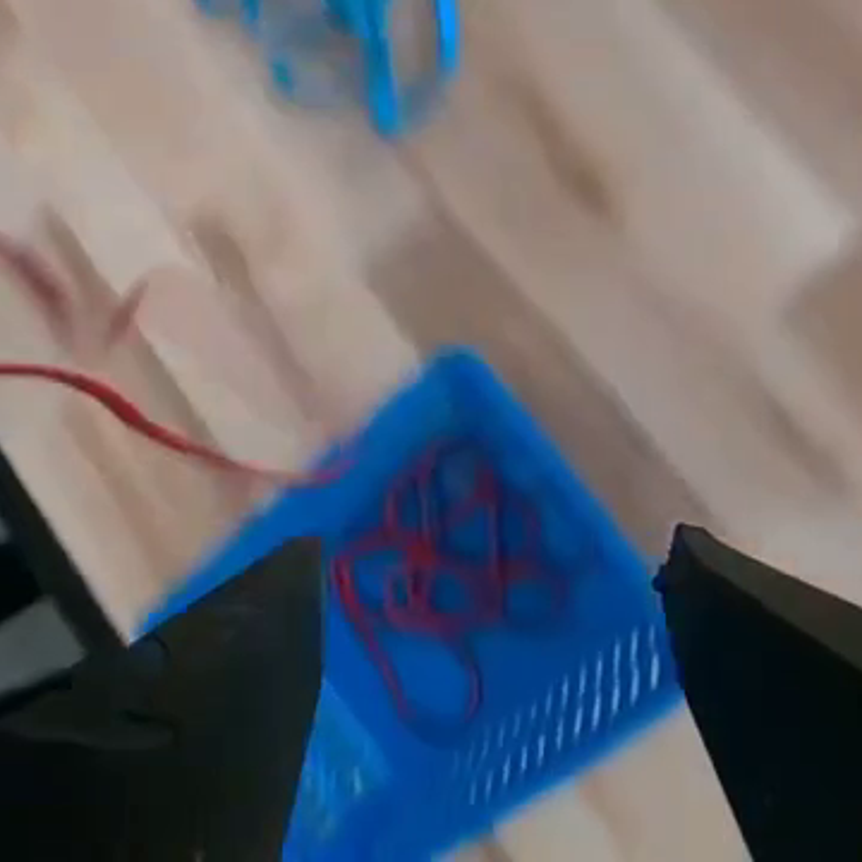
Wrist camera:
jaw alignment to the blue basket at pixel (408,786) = 0.020 m to the left, 0.165 m down
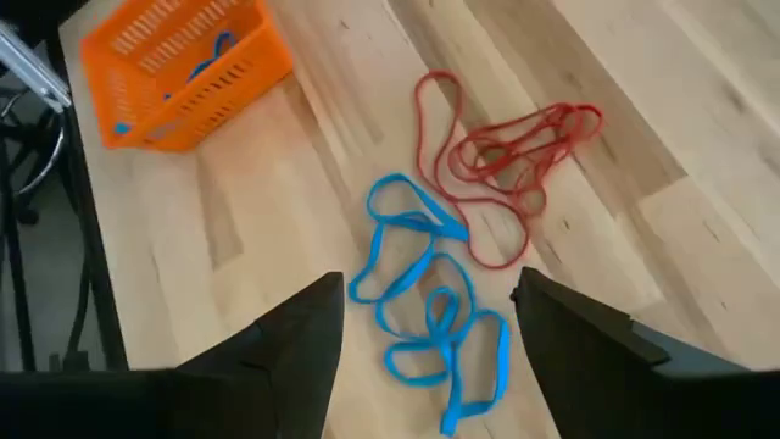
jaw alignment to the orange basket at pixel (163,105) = 0.174 m to the left, 0.035 m up
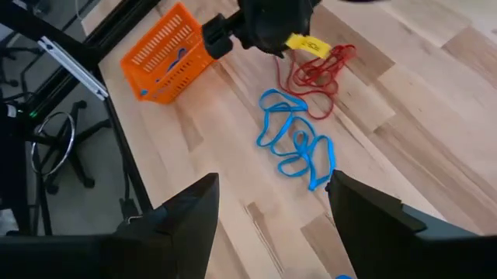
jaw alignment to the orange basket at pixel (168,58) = 0.172 m to the left, 0.035 m up
